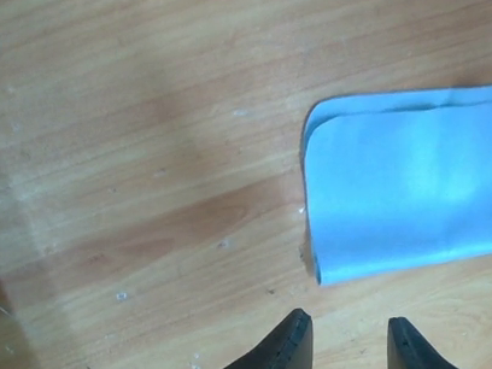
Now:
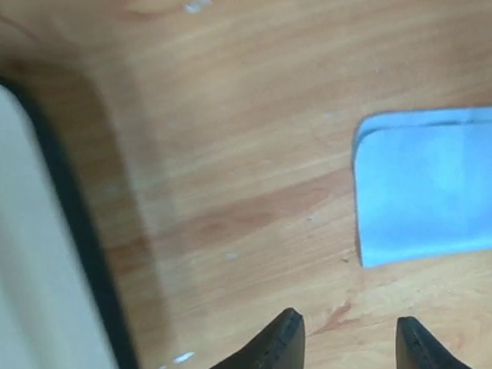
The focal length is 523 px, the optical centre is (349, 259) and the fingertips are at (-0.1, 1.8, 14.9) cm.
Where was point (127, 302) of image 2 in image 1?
out of view
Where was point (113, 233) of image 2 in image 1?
out of view
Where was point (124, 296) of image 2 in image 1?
out of view
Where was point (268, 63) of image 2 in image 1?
[154, 40]
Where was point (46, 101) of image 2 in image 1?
out of view
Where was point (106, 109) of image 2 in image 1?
out of view
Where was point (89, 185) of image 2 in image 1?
out of view
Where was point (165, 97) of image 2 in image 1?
[3, 88]
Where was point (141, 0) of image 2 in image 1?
out of view
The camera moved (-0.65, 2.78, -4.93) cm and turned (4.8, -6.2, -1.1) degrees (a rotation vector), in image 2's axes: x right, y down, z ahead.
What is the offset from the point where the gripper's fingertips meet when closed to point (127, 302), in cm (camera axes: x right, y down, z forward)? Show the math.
In image 1: out of view, so can't triangulate
Depth: about 23.0 cm
Right of the camera = (x - centre x) * depth / focal length = (127 - 349) * 23.0 / 523 = -9.8 cm
Down from the camera = (y - centre y) * depth / focal length = (302 - 259) * 23.0 / 523 = 1.9 cm
Offset = (right, down, depth) - fingertips = (-9.8, 1.9, 23.0) - (-0.1, 1.8, 14.9) = (-9.7, 0.1, 8.1) cm
Would closing now pinch that exact spot? no
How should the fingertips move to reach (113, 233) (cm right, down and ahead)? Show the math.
In image 1: out of view, so can't triangulate
Depth: about 21.9 cm
Right of the camera = (x - centre x) * depth / focal length = (113 - 349) * 21.9 / 523 = -9.9 cm
Down from the camera = (y - centre y) * depth / focal length = (233 - 259) * 21.9 / 523 = -1.1 cm
Offset = (right, down, depth) - fingertips = (-9.9, -1.1, 21.9) - (-0.1, 1.8, 14.9) = (-9.8, -2.9, 7.0) cm
Would closing now pinch that exact spot? no
